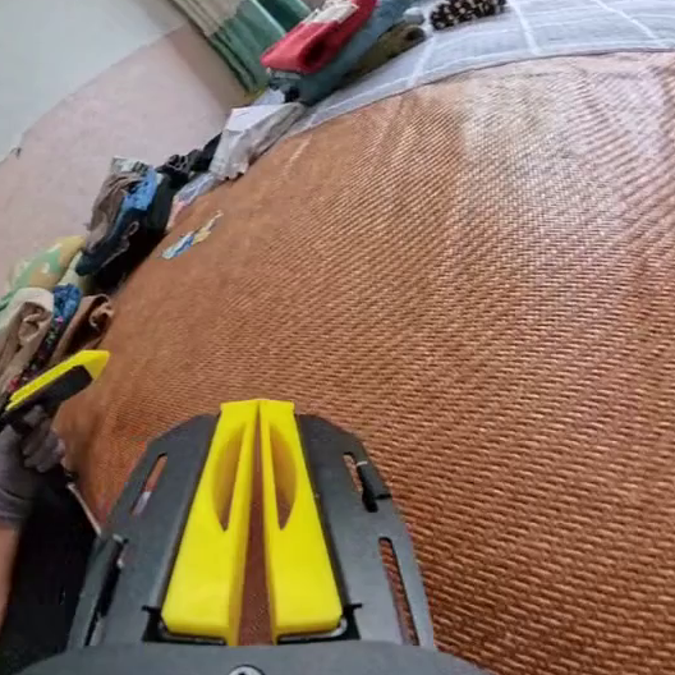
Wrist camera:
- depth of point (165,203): 1.1 metres
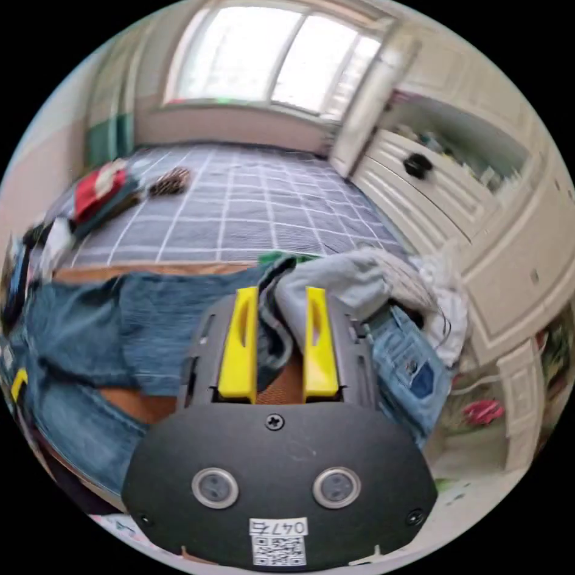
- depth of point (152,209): 0.8 metres
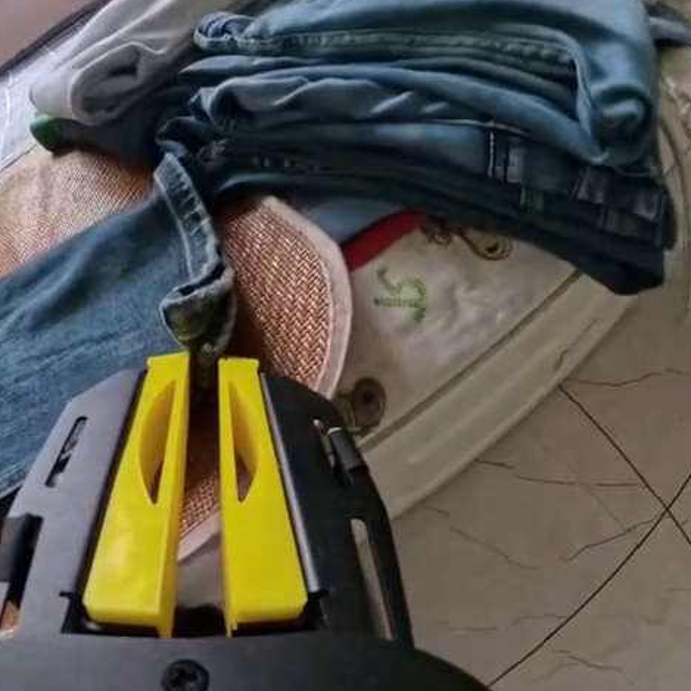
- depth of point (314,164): 0.4 metres
